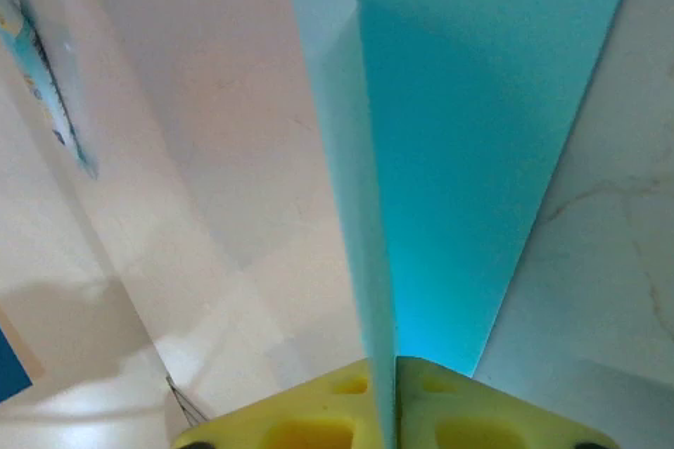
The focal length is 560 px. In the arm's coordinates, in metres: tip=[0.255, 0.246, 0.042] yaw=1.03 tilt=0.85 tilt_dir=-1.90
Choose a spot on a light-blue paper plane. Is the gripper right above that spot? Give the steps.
Light-blue paper plane: at (450, 80)
Going straight down, the gripper lands at: (505, 297)
Offset right in the picture ≈ -0.017 m
Offset up in the picture ≈ 0.041 m
Picture right, in the arm's axes = (cos(yaw), sin(yaw)) = (cos(1.03), sin(1.03)) = (0.515, 0.857)
Picture up, in the arm's axes = (-sin(yaw), cos(yaw)) = (-0.857, 0.515)
Move = offset right × picture right + offset up × picture up = -0.017 × (0.515, 0.857) + 0.041 × (-0.857, 0.515) = (-0.044, 0.007) m
Goal = tip + move = (0.255, 0.246) + (-0.044, 0.007) = (0.211, 0.253) m
Length of the move = √((-0.044)² + 0.007²) = 0.045 m
Lined up (within 0.02 m)? 0.045 ≥ 0.02, so no
